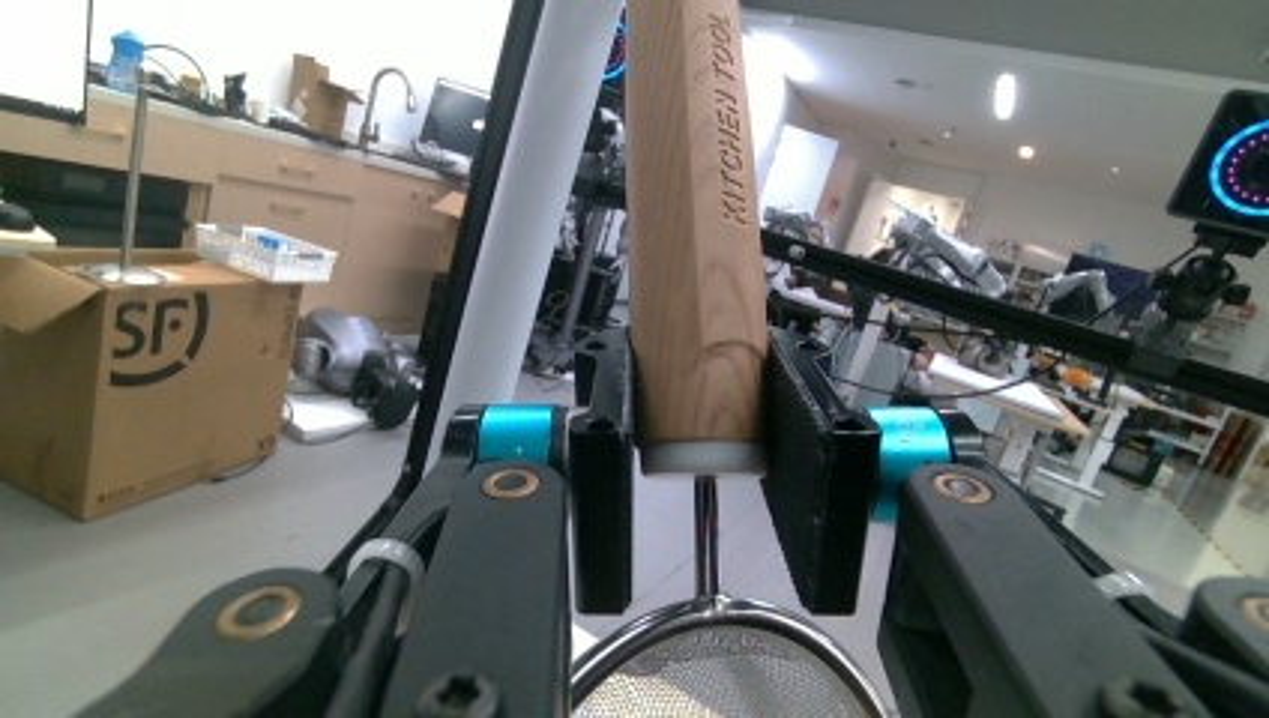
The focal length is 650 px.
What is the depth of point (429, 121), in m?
3.385
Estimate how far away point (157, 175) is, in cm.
210.6
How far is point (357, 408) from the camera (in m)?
2.195
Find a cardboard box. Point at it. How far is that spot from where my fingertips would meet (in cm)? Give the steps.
Where the fingertips would meet: at (690, 401), depth ≈ 11.4 cm
Cardboard box: at (318, 100), depth ≈ 284.5 cm
Forward = object depth - fingertip depth = 284.5 - 11.4 = 273.1 cm
Right of the fingertips ≈ -140.3 cm
Down from the fingertips ≈ -114.9 cm
Distance = √(forward² + right² + down²) = √(273.1² + (-140.3)² + (-114.9)²) = 327.8 cm
